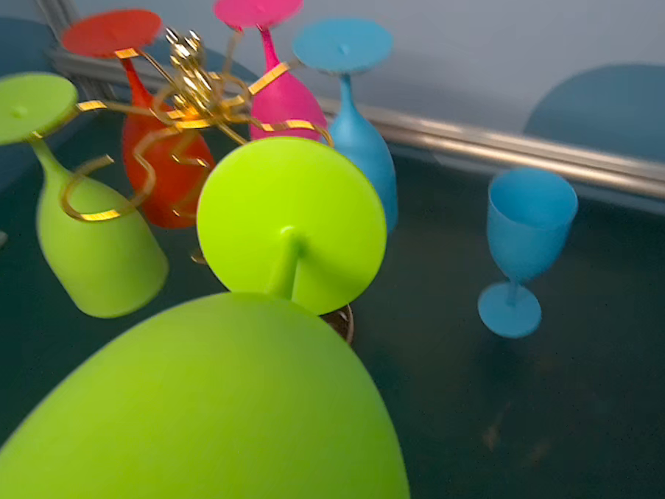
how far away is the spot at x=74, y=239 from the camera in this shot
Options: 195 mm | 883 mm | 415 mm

415 mm

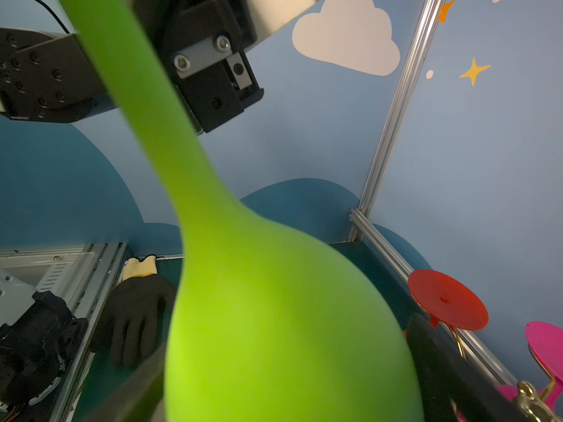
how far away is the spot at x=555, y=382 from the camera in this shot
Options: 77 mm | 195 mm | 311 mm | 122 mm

195 mm

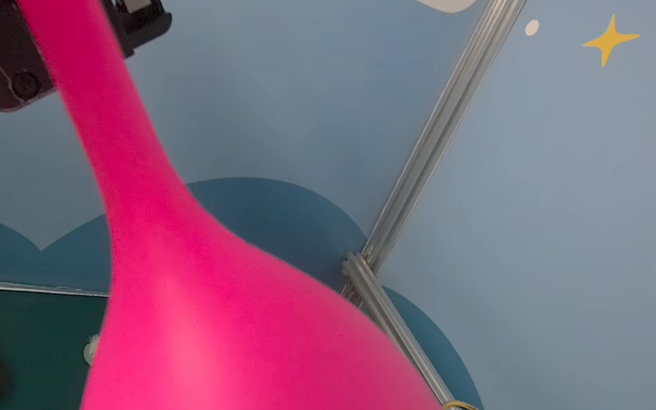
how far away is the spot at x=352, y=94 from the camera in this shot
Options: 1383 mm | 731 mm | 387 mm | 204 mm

731 mm

